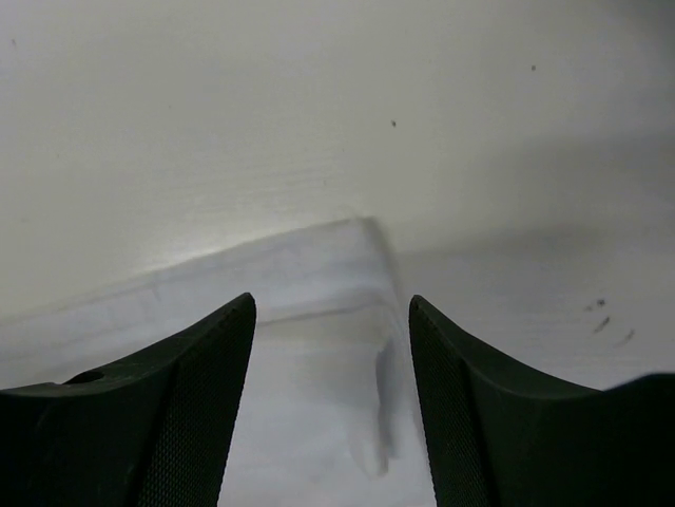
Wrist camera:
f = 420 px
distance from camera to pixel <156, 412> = 7.3 centimetres.
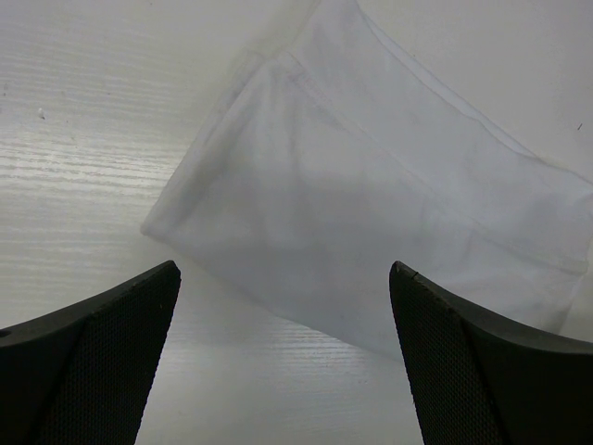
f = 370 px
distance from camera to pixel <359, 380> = 27.7 centimetres.
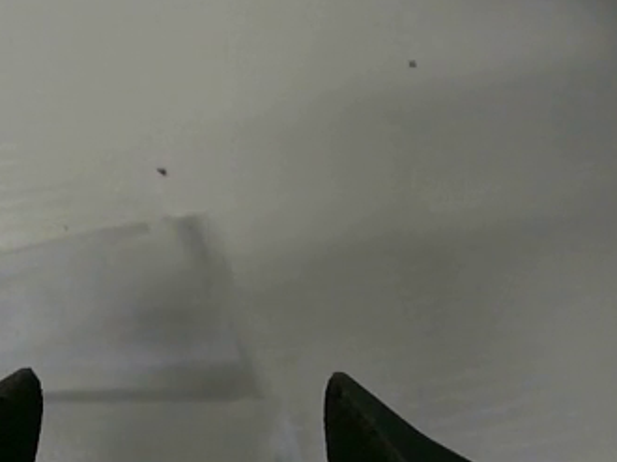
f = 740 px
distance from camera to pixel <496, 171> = 22.1 centimetres.
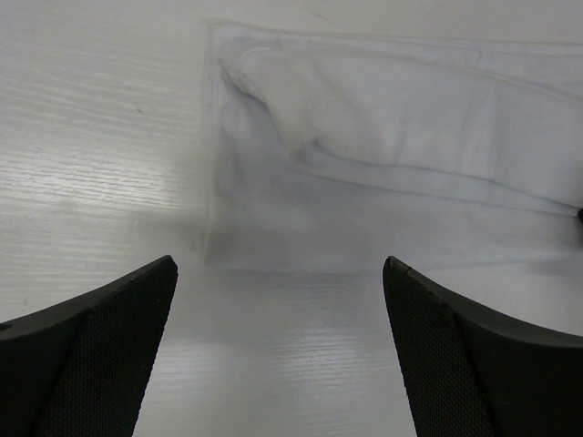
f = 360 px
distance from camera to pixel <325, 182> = 22.4 centimetres.
